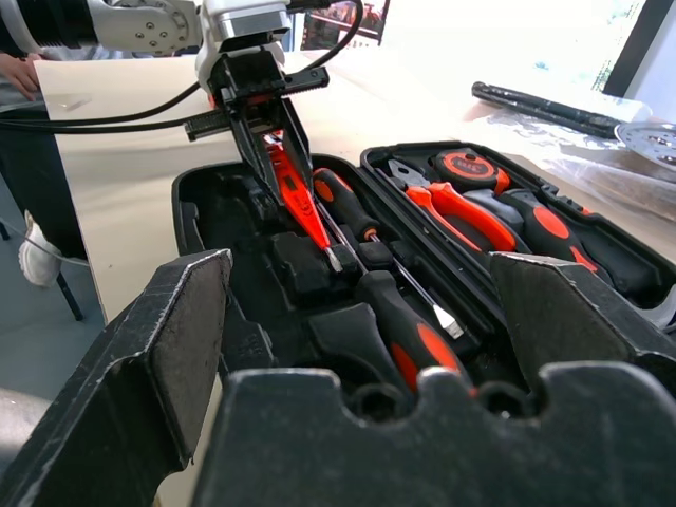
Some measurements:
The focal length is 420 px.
In terms of distance to the camera, between the spot at (240, 211) and the spot at (62, 284) the larger belongs to the spot at (62, 284).
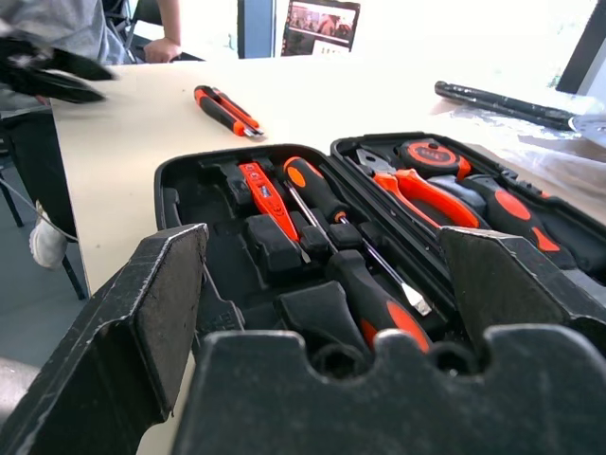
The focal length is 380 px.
In terms of distance to the camera, between the spot at (140, 216) and the spot at (550, 292) the larger belongs to the spot at (140, 216).
